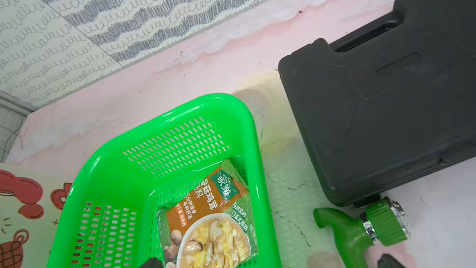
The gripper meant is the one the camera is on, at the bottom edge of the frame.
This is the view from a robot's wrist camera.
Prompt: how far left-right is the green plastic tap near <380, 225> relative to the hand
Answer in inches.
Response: Right by 4 in.

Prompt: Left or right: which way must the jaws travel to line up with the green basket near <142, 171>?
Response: Left.

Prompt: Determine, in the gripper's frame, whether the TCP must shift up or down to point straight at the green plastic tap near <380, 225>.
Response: Down.

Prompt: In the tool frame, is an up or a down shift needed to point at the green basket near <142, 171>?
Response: Down.

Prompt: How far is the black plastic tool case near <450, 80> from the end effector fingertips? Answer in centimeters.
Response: About 23 cm.

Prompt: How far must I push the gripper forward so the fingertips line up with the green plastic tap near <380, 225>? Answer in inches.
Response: About 4 in.

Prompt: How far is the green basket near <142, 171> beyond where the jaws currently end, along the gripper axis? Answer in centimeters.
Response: About 22 cm.

